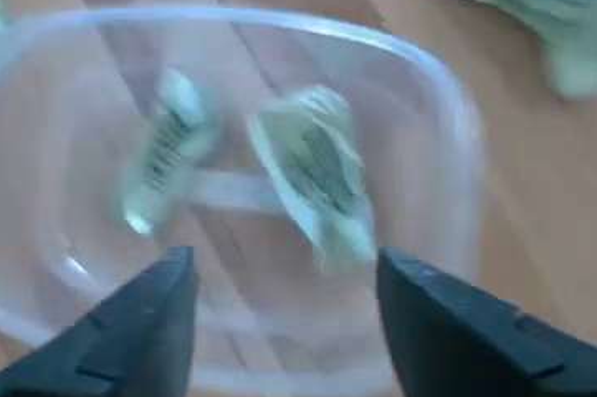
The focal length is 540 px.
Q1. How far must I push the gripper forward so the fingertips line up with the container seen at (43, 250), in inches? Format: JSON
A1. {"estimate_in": 3.3}

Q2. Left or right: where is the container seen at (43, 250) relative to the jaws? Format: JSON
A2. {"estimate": "left"}

